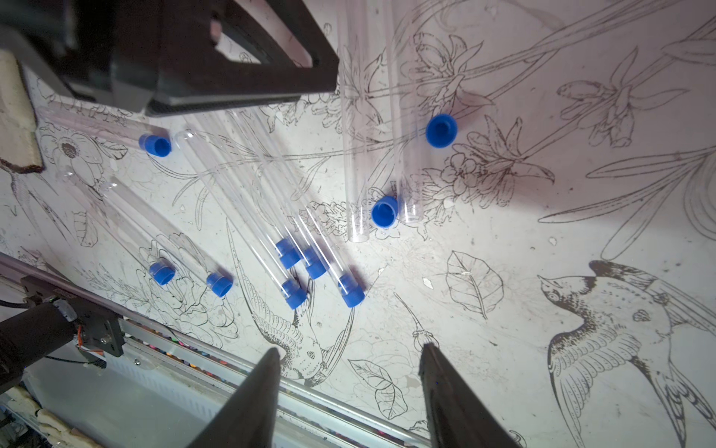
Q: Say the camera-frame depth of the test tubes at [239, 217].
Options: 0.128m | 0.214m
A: 0.214m
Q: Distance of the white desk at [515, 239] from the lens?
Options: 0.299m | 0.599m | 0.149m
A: 0.149m
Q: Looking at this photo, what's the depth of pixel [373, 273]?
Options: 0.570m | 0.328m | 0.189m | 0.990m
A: 0.189m
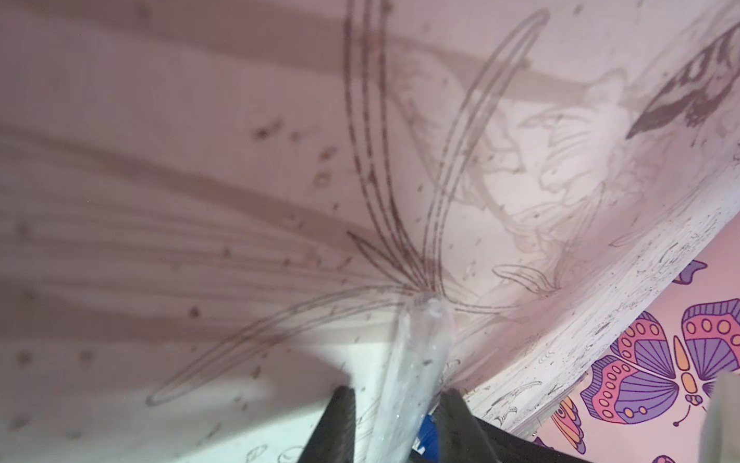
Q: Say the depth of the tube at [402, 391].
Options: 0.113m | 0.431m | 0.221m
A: 0.113m
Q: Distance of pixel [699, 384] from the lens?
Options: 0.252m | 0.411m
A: 0.411m
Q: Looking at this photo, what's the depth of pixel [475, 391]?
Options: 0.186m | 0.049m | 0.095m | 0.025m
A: 0.186m
